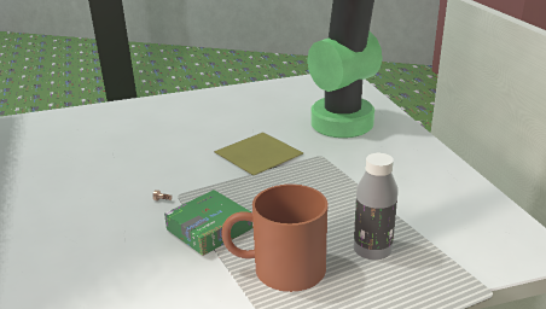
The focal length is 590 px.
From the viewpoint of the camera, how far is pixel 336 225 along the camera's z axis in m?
0.772

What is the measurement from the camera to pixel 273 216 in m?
0.702

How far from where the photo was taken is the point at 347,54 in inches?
36.89

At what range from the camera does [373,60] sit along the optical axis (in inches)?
38.24

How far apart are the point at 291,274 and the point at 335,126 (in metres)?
0.393

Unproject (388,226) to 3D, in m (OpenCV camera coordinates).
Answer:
(0.134, 0.084, 0.687)

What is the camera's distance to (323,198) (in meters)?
0.661

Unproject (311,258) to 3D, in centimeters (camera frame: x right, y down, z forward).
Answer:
(4.2, 11.5, 64.5)

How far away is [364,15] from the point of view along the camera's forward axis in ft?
3.004

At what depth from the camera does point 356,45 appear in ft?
3.086

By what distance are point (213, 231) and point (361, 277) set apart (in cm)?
18.7

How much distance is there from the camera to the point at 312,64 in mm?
985

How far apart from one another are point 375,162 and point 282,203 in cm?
12.0

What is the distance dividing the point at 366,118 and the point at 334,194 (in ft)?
0.675
